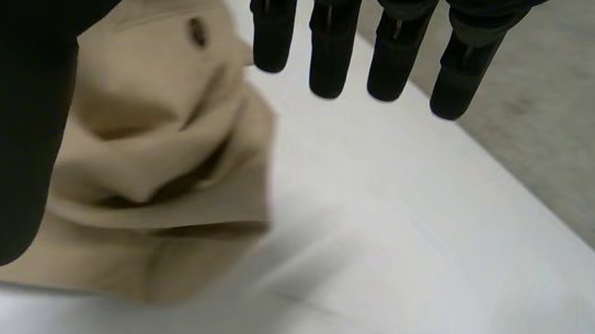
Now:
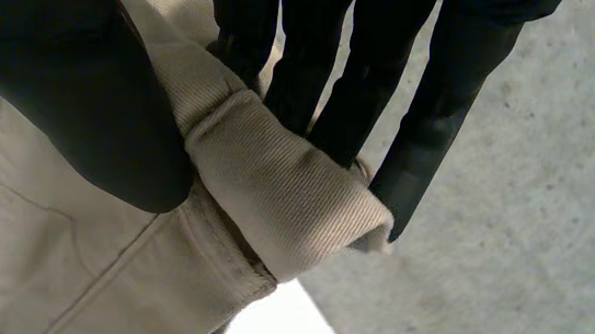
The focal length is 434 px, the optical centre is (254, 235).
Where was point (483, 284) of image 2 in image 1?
out of view
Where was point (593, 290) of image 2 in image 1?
out of view
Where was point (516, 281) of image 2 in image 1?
out of view
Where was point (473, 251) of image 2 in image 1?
out of view
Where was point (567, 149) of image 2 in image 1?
out of view
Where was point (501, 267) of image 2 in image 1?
out of view
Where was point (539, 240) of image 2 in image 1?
out of view
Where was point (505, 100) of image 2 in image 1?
out of view
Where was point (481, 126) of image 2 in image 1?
out of view
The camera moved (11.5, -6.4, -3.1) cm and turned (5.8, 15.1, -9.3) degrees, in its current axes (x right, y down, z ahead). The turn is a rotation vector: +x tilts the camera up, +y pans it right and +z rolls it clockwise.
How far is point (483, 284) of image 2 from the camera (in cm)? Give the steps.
Same point in image 1: out of view, so can't triangulate
Depth ≈ 60.3 cm
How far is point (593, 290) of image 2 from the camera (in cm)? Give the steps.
Same point in image 1: out of view, so can't triangulate
Depth ≈ 54.7 cm
